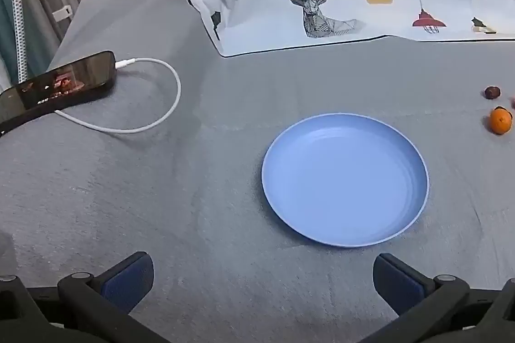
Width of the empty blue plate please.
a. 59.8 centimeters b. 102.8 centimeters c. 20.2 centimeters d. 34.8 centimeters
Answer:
c. 20.2 centimeters
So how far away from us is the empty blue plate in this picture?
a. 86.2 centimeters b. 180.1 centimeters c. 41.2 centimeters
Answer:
c. 41.2 centimeters
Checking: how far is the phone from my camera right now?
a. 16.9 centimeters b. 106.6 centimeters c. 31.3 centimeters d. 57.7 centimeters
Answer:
c. 31.3 centimeters
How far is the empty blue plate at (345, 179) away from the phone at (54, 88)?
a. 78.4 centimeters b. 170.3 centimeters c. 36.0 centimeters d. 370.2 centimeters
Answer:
c. 36.0 centimeters
